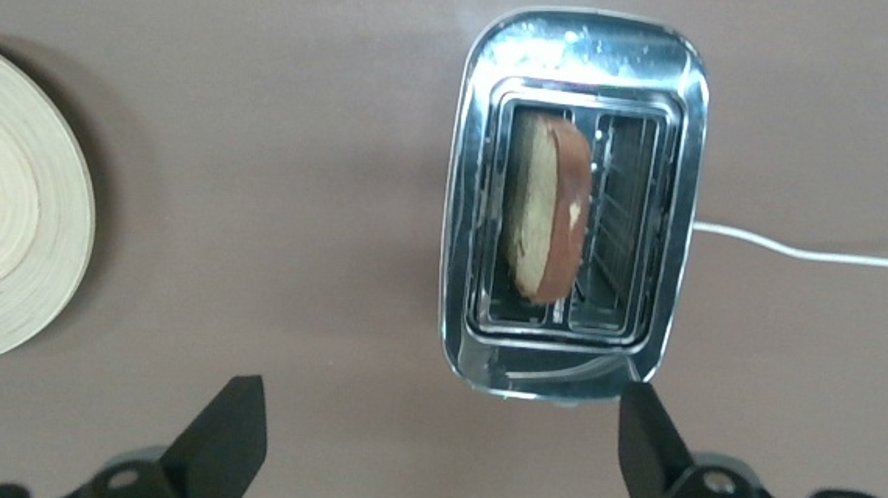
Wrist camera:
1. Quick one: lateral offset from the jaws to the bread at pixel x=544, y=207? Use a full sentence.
The off-center distance of the bread at pixel x=544, y=207 from the gripper centerline is 4.3 cm right.
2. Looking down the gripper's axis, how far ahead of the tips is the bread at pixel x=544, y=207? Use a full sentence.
Along where the gripper points, the separation between its tips and the bread at pixel x=544, y=207 is 17.2 cm.
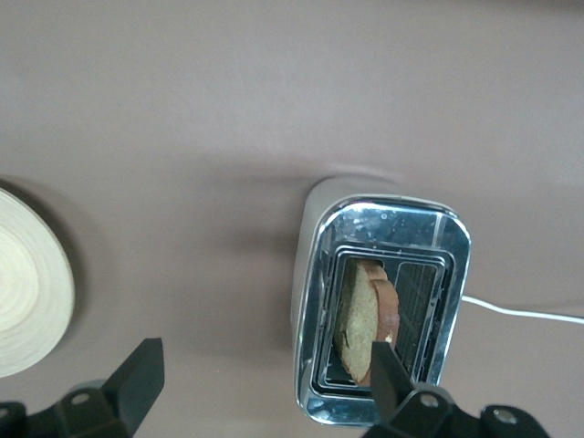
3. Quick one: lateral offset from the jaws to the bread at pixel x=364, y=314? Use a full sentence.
The off-center distance of the bread at pixel x=364, y=314 from the gripper centerline is 7.4 cm right.
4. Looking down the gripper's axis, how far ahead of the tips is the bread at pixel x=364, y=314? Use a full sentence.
Along where the gripper points, the separation between its tips and the bread at pixel x=364, y=314 is 14.4 cm.
